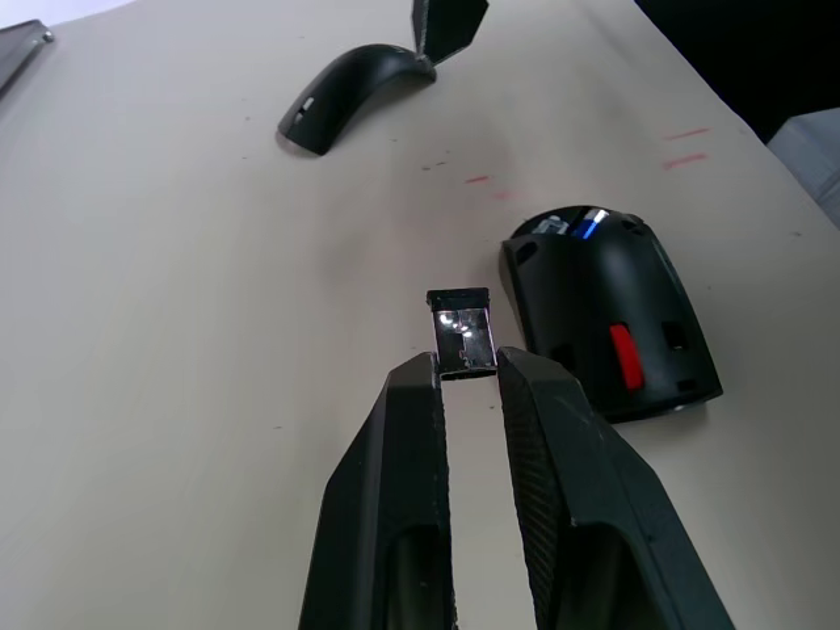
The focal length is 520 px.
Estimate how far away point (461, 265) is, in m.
0.234
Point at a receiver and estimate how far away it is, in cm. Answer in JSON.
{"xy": [463, 334], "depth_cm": 10.9}
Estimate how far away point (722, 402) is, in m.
0.172
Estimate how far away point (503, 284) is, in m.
0.224
